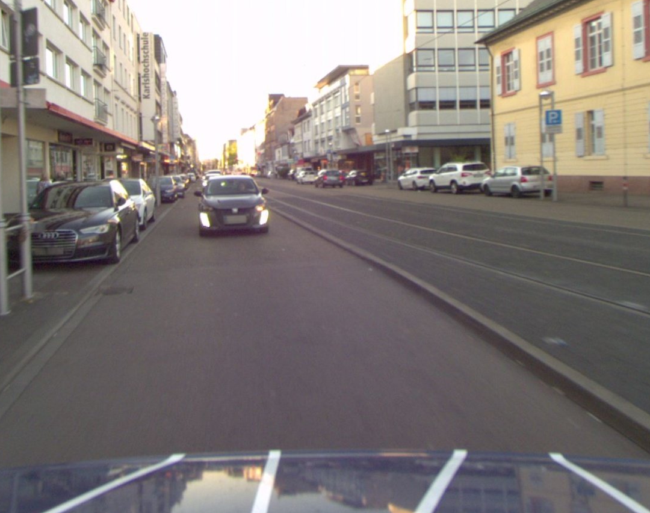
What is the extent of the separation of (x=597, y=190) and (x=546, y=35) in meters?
8.39

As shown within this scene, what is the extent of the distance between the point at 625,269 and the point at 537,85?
23.3 meters

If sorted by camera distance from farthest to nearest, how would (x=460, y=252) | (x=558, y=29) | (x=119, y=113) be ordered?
(x=119, y=113) > (x=558, y=29) > (x=460, y=252)

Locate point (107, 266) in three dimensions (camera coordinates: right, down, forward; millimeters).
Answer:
(-3565, 145, 8719)

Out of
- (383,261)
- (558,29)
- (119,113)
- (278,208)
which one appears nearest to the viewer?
(383,261)

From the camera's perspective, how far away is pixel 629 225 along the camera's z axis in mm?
14412

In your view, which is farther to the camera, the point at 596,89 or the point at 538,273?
the point at 596,89

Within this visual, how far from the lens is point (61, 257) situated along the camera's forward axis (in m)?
8.15

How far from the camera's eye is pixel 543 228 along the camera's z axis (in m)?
13.3

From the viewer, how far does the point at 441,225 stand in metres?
14.1

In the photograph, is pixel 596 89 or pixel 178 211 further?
pixel 596 89

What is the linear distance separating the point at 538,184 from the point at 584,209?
519 cm

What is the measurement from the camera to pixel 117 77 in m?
35.2

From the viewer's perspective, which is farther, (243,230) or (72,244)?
(243,230)

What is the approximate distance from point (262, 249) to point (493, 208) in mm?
11642

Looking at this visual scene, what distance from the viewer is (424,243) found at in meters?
11.1

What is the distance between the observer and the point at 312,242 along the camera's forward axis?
12378 millimetres

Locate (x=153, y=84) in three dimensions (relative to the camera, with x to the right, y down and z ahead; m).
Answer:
(-15.74, -15.61, 46.98)

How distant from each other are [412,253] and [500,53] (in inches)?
1028

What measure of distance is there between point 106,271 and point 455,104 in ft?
152

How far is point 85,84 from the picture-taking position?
26440mm

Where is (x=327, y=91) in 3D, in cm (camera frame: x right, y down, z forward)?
(17, -2303, 7413)

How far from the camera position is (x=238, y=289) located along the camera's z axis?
307 inches
